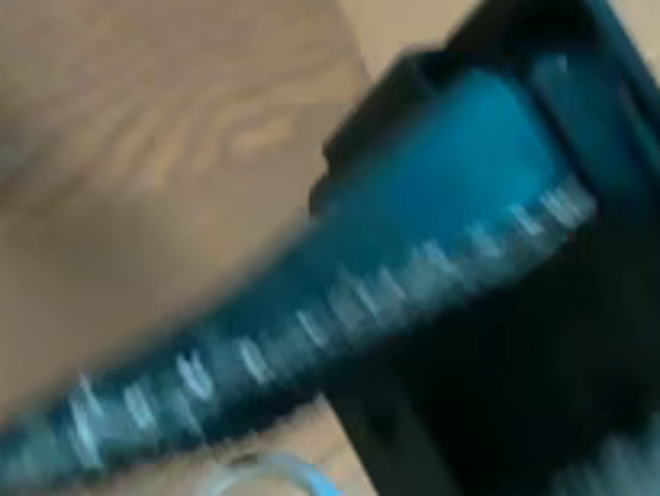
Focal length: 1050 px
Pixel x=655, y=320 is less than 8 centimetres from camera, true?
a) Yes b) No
b
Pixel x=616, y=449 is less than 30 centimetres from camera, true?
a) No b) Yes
b
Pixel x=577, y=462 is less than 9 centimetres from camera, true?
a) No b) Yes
a
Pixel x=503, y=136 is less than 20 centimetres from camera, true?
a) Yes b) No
a
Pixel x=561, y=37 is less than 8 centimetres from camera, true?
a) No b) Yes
a
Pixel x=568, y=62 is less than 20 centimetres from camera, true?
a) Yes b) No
a
